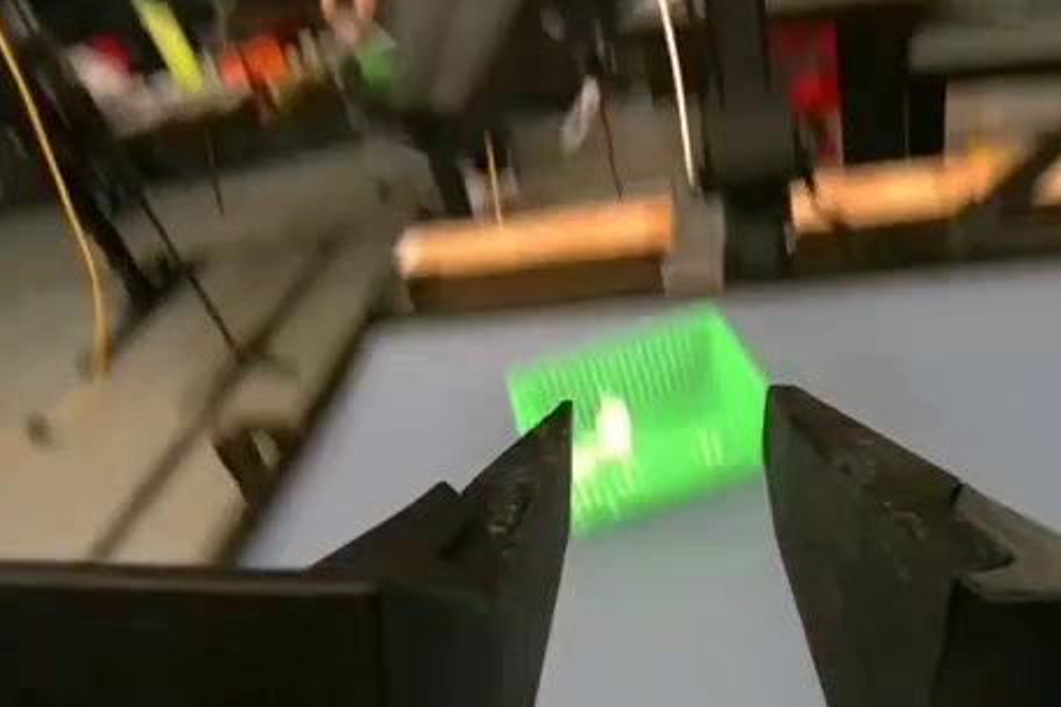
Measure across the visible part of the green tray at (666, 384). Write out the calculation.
Physical size ≈ 11.5 cm
Edge pixels: (619, 340), (675, 500)
Apparent size = √((675 - 619)² + (500 - 340)²) = 170 px
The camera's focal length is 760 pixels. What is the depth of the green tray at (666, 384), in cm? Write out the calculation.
Distance from the camera = focal length · physical size / apparent size = 760 · 11.5 / 170 = 51.4 cm
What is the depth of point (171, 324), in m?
2.621
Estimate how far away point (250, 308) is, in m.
2.575
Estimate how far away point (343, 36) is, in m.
2.044
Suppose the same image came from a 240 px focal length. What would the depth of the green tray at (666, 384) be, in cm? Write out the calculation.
Distance from the camera = focal length · physical size / apparent size = 240 · 11.5 / 170 = 16.2 cm
